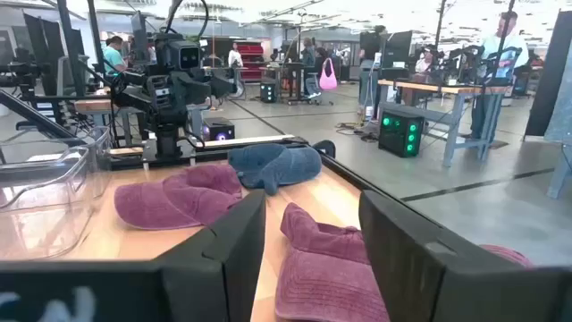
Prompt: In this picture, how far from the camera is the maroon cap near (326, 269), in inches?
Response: 11.7 inches

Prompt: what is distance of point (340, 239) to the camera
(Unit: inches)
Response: 12.8 inches

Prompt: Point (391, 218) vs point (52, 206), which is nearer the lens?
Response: Point (391, 218)

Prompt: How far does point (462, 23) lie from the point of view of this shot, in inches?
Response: 159.1 inches

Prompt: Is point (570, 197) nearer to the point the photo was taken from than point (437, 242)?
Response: No

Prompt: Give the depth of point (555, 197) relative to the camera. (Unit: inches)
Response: 102.8 inches

